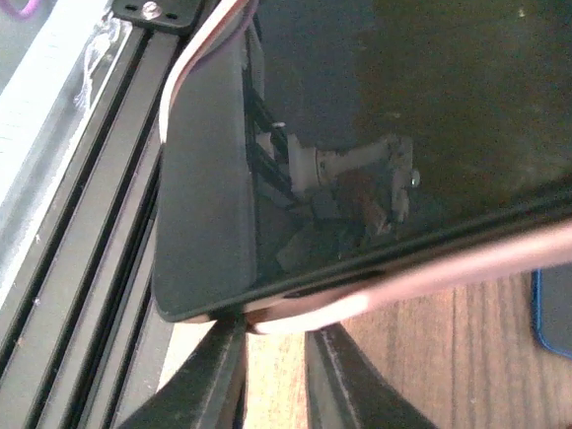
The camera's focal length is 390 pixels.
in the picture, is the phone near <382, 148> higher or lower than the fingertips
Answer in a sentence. In the picture, the phone near <382, 148> appears higher than the fingertips.
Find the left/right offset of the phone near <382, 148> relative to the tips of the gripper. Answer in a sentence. Centering the tool tip on the phone near <382, 148> calls for a sideways translation of 1.7 centimetres right.
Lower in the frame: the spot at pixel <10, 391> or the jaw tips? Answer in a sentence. In the frame, the spot at pixel <10, 391> appears lower than the jaw tips.
